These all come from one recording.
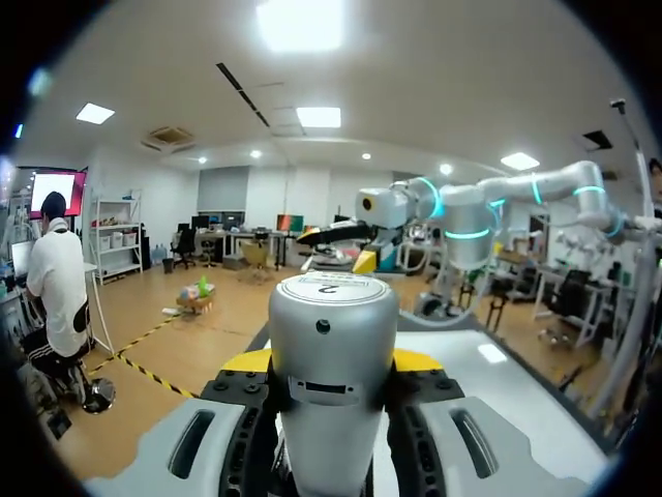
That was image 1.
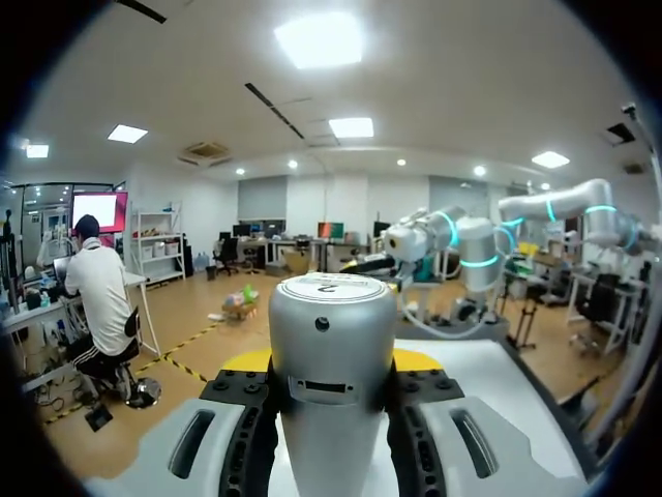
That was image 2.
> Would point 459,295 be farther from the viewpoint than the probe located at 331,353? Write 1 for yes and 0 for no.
1
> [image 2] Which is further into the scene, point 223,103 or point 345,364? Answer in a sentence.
Point 223,103, it's more distant.
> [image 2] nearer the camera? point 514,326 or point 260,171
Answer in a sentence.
Point 514,326 is nearer.
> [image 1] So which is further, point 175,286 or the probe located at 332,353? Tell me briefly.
Point 175,286, by depth.
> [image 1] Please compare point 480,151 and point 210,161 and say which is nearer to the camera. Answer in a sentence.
Point 480,151 is in front.
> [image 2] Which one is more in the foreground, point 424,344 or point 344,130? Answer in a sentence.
Point 424,344 is closer.
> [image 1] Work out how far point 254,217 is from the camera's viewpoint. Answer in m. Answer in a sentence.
Its depth is about 4.94 m.
